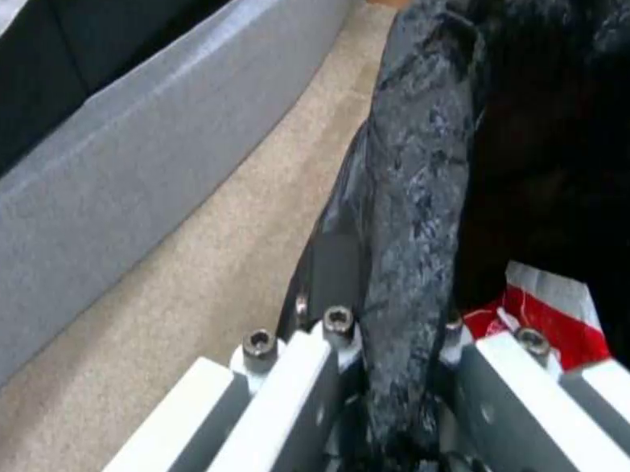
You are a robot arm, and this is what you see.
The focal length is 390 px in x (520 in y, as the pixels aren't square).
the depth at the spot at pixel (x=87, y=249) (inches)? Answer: 19.3 in
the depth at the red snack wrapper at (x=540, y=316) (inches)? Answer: 9.5 in
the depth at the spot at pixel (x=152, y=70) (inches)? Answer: 19.5 in
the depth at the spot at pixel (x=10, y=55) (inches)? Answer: 14.7 in
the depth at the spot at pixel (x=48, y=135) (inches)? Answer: 17.0 in
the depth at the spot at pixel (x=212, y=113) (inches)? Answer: 22.4 in
